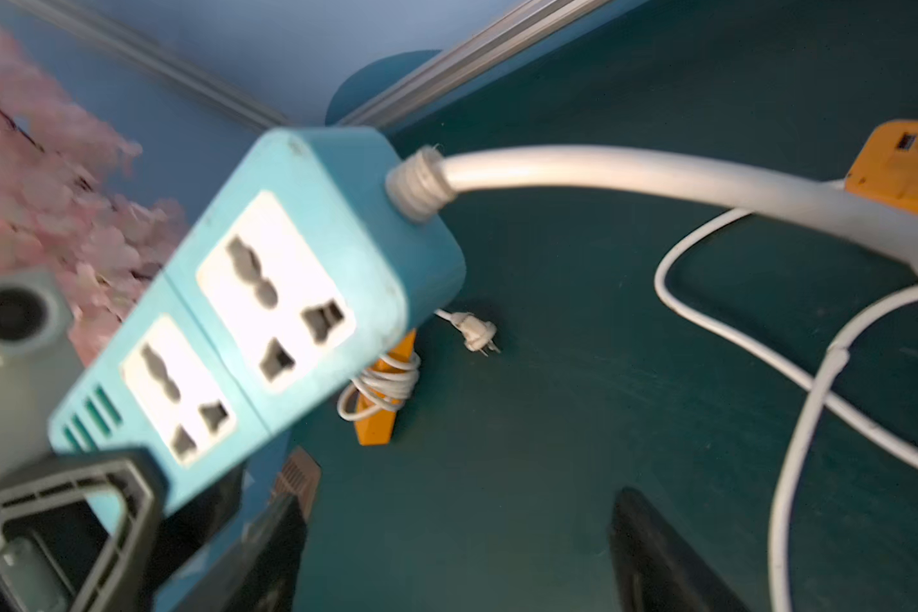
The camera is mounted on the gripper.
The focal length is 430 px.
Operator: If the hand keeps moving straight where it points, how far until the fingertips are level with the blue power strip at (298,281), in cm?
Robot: 2.0
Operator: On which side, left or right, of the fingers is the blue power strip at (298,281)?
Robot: left
